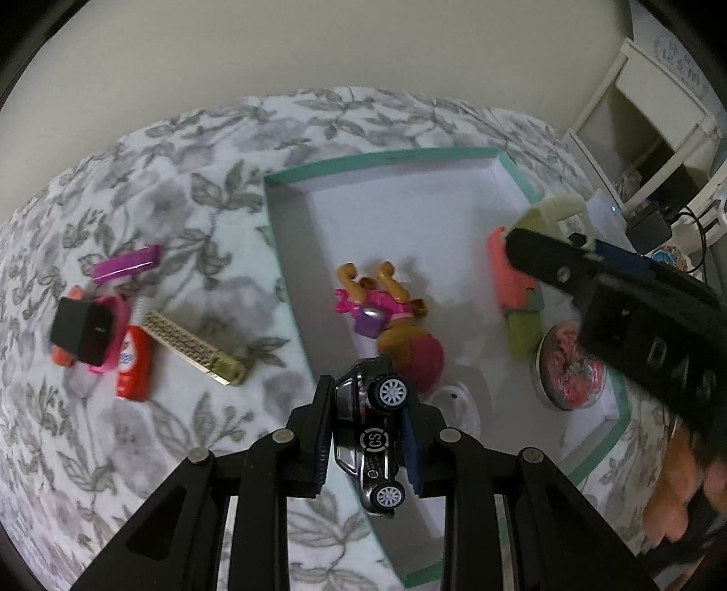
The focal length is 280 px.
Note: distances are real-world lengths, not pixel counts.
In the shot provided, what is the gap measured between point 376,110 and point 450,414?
316 mm

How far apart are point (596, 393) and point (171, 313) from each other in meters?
0.325

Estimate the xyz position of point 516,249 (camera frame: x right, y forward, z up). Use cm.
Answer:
(6.5, 10.3, 2.7)

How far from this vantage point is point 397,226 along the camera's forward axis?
0.673ft

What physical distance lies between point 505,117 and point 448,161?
22.2cm

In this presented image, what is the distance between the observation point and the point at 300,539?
0.426ft

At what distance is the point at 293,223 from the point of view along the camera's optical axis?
19.6 centimetres

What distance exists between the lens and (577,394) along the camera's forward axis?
15.4cm

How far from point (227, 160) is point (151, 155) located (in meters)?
0.124

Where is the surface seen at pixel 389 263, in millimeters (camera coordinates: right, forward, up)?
(16, 163, 29)

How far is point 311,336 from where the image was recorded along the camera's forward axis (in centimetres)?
17.2

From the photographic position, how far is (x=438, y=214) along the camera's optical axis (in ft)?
0.702

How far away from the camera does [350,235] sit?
198 mm

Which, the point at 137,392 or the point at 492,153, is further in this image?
the point at 492,153

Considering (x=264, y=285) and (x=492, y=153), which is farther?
(x=492, y=153)

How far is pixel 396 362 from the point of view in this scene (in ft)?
0.445

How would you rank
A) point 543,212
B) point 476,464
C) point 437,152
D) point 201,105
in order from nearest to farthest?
point 476,464 < point 543,212 < point 437,152 < point 201,105
